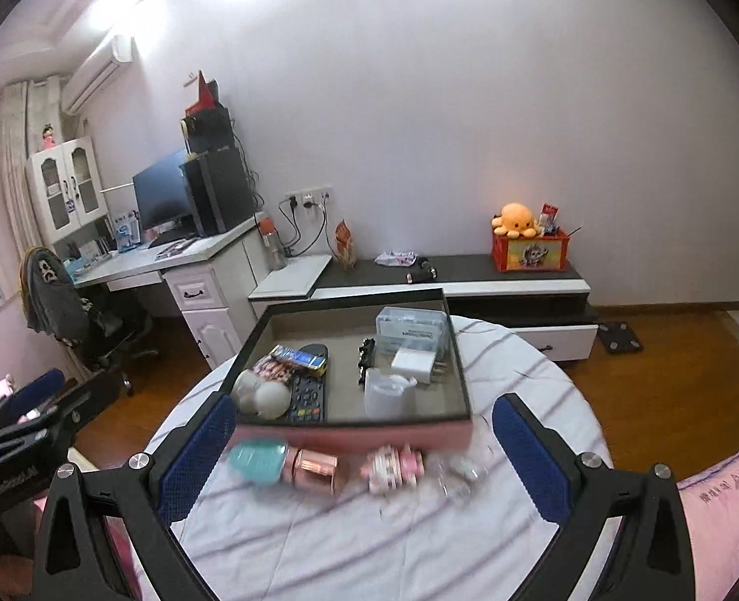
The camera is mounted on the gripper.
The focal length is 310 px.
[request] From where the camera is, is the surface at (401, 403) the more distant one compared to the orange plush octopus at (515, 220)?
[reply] no
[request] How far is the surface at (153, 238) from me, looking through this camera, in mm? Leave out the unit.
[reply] 1671
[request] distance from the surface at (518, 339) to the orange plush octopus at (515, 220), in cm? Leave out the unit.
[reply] 90.8
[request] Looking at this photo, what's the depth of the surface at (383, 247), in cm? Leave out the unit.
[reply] 151.7
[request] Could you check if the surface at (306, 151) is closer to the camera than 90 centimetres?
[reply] no
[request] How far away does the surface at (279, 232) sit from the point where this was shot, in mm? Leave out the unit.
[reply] 1560
